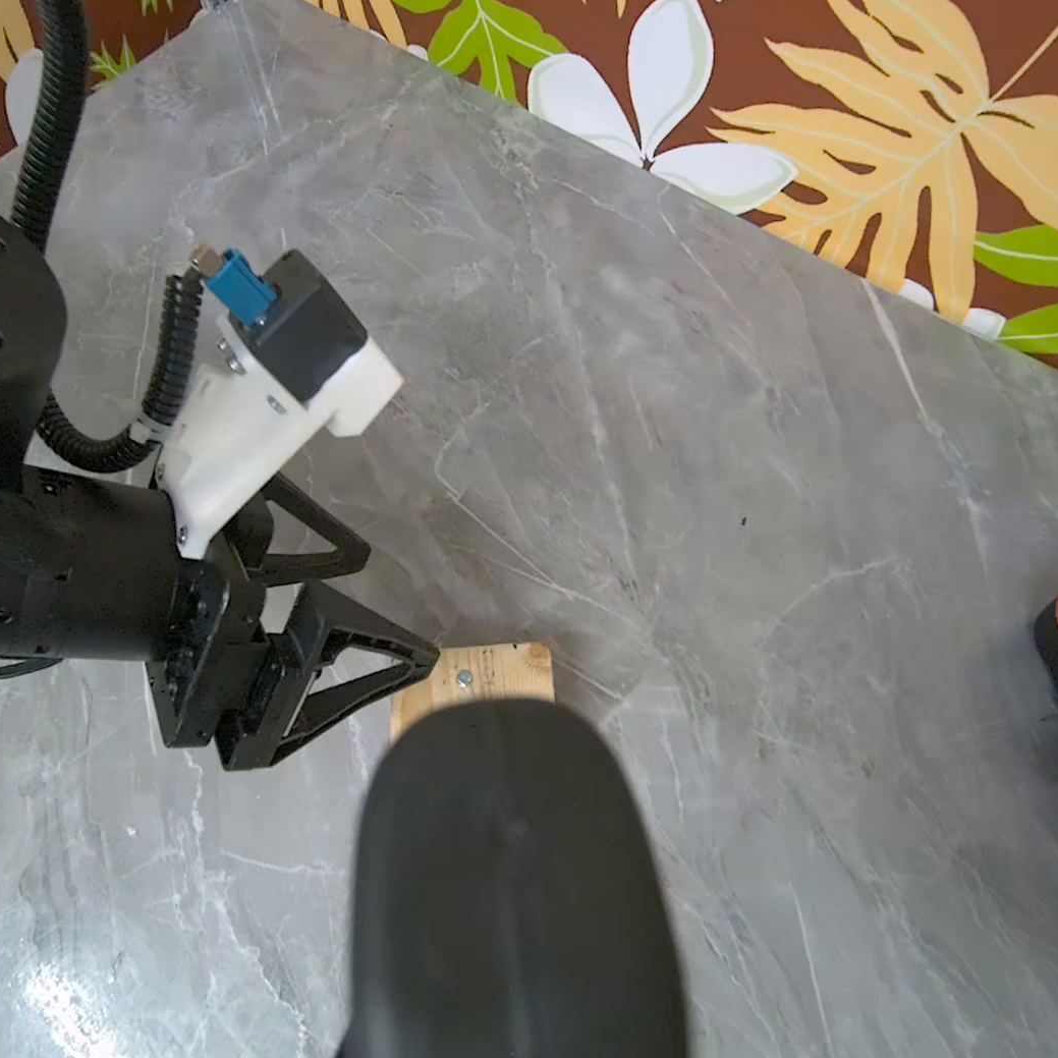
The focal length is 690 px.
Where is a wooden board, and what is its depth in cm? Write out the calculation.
Pixel: (508, 669)
Edge pixels: (391, 702), (551, 661)
Size in pixels = √((551 - 391)² + (702 - 661)²) = 165 px
True size ≈ 8.0 cm
Distance = focal length · true size / size in pixels = 690 · 8.0 / 165 = 33.5 cm
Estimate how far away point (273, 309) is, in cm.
21.0
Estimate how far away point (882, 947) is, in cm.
31.2
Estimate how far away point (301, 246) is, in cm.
50.9
